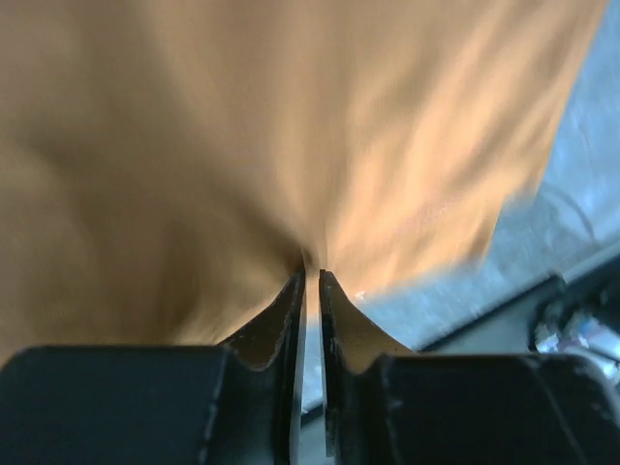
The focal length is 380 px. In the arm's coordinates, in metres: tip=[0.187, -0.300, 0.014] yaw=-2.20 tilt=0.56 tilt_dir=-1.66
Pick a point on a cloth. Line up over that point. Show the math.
Cloth: at (199, 147)
Where the gripper would land: (304, 273)
Error right in the picture: about -0.033 m
Error up in the picture: about 0.060 m
Picture right, in the arm's axes = (cos(yaw), sin(yaw)) = (cos(-2.20), sin(-2.20)) = (-0.589, -0.808)
Picture up, in the arm's axes = (-sin(yaw), cos(yaw)) = (0.808, -0.589)
Move = error right * picture right + error up * picture up = -0.033 * (-0.589, -0.808) + 0.060 * (0.808, -0.589) = (0.068, -0.009) m
New position = tip + move = (0.187, -0.300) + (0.068, -0.009) = (0.255, -0.309) m
Length of the move = sqrt(0.068^2 + (-0.009)^2) = 0.069 m
Lined up to begin with (within 0.02 m)? 0.069 >= 0.02, so no
